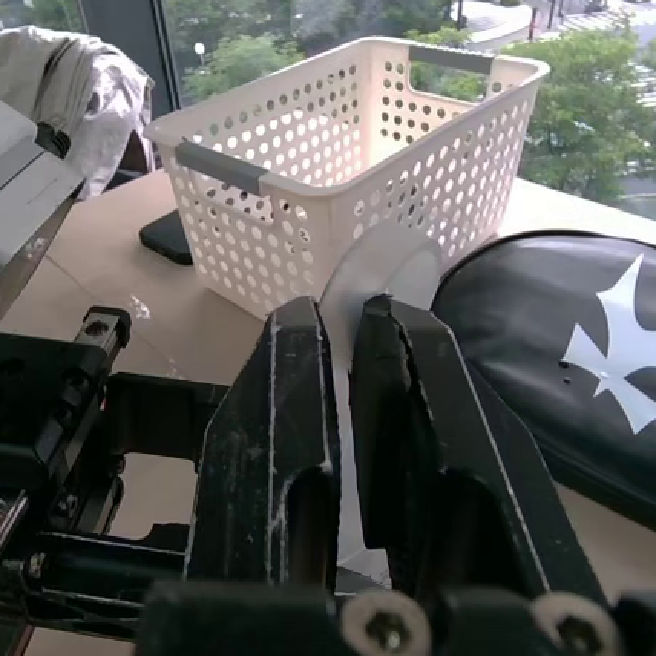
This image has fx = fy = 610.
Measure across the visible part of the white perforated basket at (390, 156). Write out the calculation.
Actual size: about 25.1 cm
Opposite edges: (186, 231), (532, 104)
Apparent size = sqrt((532 - 186)^2 + (231 - 104)^2) = 369 px
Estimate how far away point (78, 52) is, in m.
0.81
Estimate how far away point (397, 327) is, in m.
0.08
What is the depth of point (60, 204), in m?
0.12
